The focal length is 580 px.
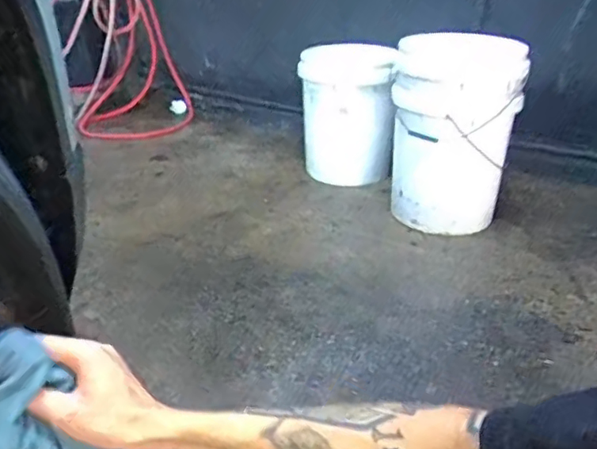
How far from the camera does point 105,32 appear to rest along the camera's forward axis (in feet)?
7.09

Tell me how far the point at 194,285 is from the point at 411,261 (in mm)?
495

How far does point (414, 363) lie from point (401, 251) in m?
0.40

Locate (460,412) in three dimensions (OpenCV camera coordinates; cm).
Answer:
(11.2, 13.0, 40.1)

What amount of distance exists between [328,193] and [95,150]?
0.80 metres

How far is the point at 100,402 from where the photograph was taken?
0.45 meters

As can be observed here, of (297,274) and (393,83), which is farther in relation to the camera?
(393,83)

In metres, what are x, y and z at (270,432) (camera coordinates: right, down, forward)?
(-0.021, 0.157, 0.436)

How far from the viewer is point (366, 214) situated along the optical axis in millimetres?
1552

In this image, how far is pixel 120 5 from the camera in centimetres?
216.3

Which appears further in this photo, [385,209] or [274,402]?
[385,209]

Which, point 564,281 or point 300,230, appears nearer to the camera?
point 564,281

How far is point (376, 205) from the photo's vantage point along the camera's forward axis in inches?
62.62

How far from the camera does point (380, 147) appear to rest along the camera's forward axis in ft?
5.23

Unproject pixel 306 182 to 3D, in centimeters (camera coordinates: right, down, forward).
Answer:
(2.4, -12.4, 169.4)

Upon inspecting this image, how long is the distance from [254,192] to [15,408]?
1.29 metres

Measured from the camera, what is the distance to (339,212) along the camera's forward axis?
157.1cm

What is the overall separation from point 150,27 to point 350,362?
179.9 centimetres

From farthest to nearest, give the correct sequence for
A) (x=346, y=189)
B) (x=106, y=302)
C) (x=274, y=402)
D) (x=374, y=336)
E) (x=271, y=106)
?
(x=271, y=106) → (x=346, y=189) → (x=106, y=302) → (x=374, y=336) → (x=274, y=402)

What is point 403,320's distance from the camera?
3.662 feet

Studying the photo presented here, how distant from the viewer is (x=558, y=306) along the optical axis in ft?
3.80

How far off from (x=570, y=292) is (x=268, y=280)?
629mm

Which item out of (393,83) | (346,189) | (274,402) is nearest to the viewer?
(274,402)
